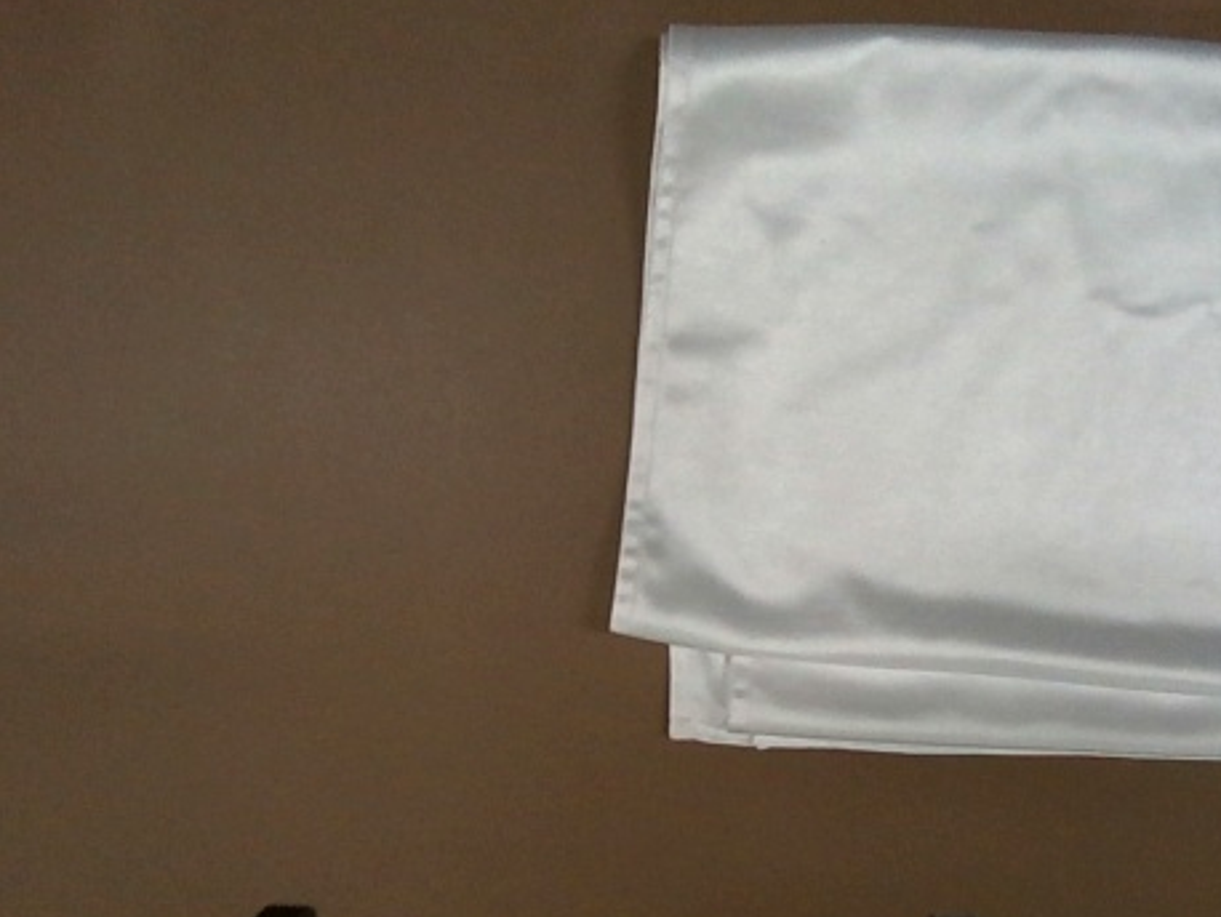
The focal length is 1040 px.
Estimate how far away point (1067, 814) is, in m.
0.550
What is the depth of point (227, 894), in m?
0.560
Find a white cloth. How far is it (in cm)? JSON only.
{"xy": [1086, 403], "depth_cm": 52.7}
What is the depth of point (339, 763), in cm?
55.2
